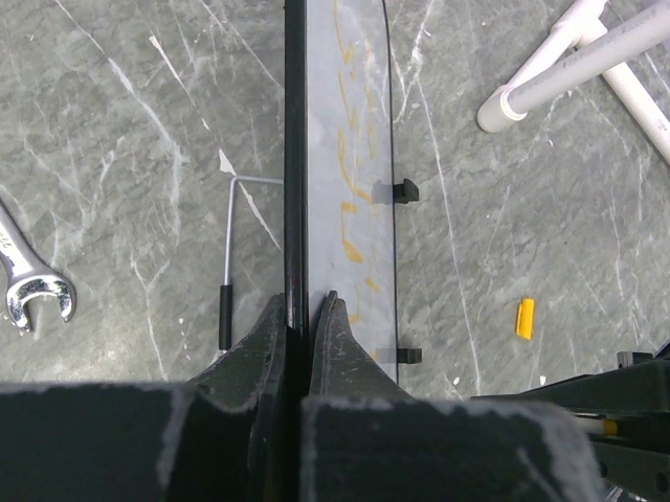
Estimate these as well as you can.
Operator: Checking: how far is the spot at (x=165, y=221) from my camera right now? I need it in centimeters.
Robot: 36.6 cm.
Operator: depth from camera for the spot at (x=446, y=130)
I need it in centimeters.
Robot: 47.1 cm.
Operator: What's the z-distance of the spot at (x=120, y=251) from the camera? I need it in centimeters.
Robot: 35.2 cm.
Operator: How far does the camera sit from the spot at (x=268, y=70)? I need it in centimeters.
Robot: 41.1 cm.
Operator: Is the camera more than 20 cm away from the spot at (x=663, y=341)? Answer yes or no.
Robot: Yes.
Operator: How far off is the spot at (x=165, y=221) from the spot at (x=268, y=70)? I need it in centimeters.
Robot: 16.7 cm.
